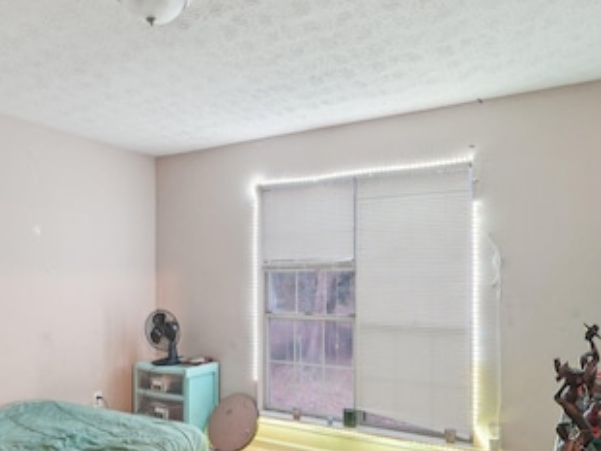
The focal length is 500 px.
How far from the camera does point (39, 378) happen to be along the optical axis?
3.49 meters

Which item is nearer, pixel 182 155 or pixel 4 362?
pixel 4 362

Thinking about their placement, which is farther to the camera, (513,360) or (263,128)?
(263,128)

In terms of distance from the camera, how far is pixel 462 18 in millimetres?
2342

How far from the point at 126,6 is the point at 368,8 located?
984mm

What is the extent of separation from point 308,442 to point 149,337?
157 centimetres

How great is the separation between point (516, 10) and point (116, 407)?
3.92 meters

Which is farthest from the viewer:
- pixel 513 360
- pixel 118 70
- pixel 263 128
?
pixel 263 128

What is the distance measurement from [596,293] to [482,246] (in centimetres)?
68

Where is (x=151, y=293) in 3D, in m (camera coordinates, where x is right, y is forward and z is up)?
(-1.44, 4.59, -0.66)

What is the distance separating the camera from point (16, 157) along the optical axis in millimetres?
3505

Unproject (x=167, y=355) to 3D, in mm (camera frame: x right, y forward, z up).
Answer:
(-1189, 4194, -1147)

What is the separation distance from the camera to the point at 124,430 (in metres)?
2.84

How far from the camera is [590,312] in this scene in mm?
3087

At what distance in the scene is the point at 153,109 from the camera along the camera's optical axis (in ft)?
11.1

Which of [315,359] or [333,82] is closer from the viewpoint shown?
[333,82]

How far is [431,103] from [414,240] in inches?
36.3

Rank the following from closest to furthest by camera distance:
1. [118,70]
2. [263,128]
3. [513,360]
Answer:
[118,70]
[513,360]
[263,128]

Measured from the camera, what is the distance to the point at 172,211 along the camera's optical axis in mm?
4598

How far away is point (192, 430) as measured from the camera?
2.93 metres

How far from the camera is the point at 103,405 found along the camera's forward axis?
12.8ft

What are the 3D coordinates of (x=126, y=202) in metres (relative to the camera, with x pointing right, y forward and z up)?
(-1.59, 4.39, 0.19)

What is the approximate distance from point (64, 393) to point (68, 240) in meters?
1.20
